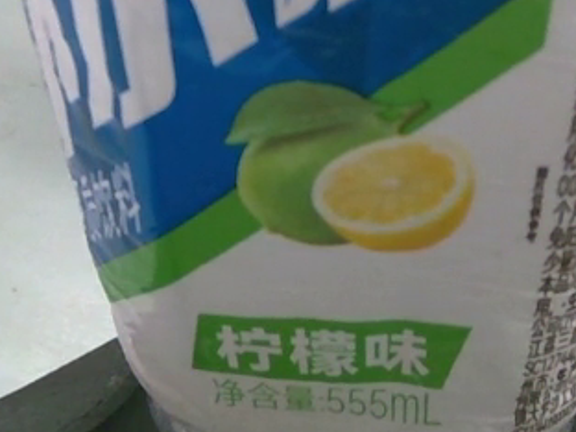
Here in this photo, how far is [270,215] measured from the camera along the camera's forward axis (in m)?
0.066

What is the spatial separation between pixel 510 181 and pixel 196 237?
0.096ft

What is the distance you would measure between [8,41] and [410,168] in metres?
0.435

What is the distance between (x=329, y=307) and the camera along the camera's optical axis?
7.1cm

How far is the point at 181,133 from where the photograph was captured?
0.207 ft

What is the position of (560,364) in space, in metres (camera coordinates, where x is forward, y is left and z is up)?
(0.075, -0.029, -0.016)

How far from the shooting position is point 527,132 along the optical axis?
5.9 cm

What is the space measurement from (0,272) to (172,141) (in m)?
0.352

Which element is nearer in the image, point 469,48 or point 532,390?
point 469,48

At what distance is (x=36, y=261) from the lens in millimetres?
395

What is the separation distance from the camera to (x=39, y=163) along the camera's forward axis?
0.420 meters

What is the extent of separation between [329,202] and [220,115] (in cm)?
1.2

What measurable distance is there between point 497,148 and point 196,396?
0.148 feet

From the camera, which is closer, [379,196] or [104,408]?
[379,196]

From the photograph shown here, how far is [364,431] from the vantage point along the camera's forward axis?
0.082 m

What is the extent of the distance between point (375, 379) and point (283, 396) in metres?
0.011

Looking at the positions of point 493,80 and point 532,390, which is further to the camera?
point 532,390

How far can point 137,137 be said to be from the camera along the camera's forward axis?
0.064 meters

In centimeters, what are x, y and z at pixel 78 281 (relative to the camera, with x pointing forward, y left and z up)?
(39.9, 11.0, -3.5)

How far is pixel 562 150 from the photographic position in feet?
0.195

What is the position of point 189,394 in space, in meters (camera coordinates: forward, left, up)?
(0.084, 0.011, -0.020)
